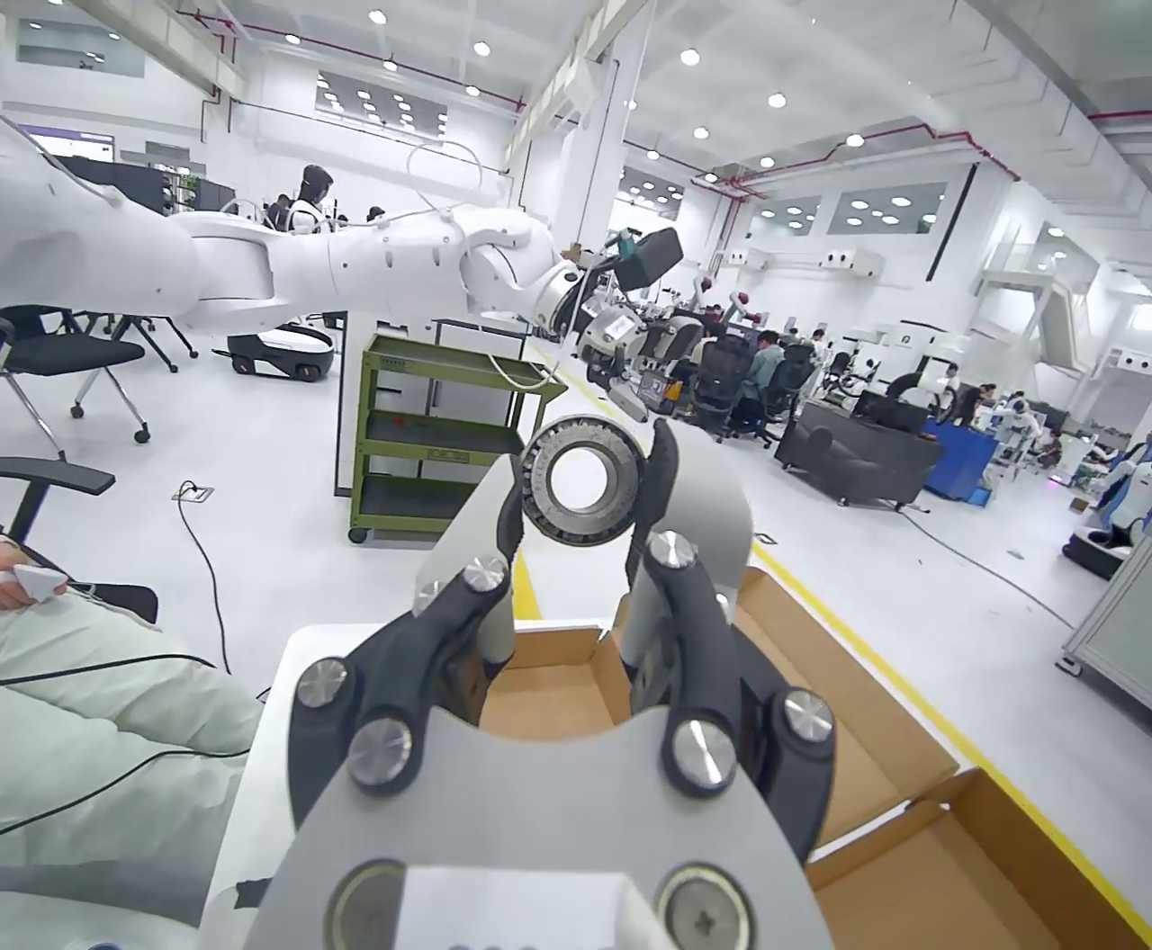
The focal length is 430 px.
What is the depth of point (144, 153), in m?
4.699
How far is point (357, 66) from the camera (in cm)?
551.1
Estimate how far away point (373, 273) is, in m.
0.435
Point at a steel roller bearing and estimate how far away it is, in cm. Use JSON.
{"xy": [589, 525], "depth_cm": 12.4}
